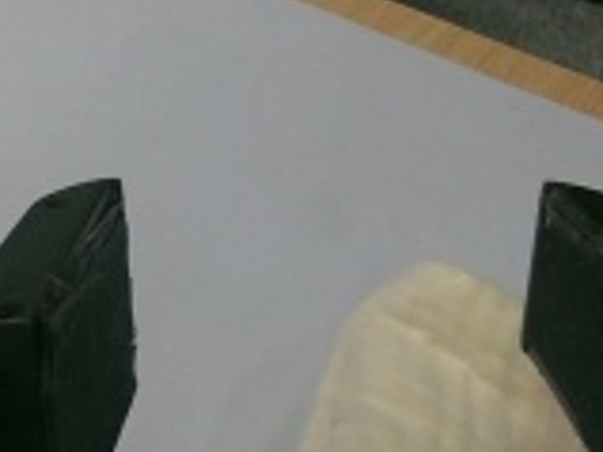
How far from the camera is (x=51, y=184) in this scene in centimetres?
20.4

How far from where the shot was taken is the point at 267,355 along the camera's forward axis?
0.176m

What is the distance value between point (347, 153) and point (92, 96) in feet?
0.233

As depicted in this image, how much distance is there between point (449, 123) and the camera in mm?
225

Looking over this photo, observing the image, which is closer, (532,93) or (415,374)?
(415,374)

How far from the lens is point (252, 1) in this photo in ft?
0.832

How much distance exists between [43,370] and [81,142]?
0.146 metres

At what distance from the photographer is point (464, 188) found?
0.690 ft

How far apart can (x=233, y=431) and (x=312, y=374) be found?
0.021 metres

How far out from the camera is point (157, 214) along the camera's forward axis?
0.199 metres

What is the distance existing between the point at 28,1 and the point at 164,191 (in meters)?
0.089

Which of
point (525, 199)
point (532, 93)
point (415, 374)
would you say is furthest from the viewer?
point (532, 93)

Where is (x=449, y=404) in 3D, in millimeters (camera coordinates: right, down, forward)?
(31, 37, 171)

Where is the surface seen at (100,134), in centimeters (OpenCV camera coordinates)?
(-5.3, -2.4, 21.5)

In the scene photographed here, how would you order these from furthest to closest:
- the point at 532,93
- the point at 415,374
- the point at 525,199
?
the point at 532,93
the point at 525,199
the point at 415,374

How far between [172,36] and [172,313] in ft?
0.315

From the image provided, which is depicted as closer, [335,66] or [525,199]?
[525,199]

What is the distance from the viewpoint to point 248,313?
0.182 meters

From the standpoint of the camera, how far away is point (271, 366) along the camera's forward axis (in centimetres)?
17.5

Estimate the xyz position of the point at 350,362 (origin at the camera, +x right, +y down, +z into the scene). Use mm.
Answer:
(10, 29, 176)

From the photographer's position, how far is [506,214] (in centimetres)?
20.6

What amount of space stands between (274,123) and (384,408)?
0.282 feet
